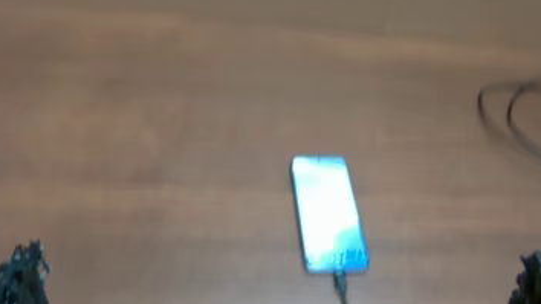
Operator: Looking at the phone, how wide is it?
Robot: My estimate is 76 mm.
Operator: Can you tell how far the phone is from the camera?
Robot: It's 578 mm away.
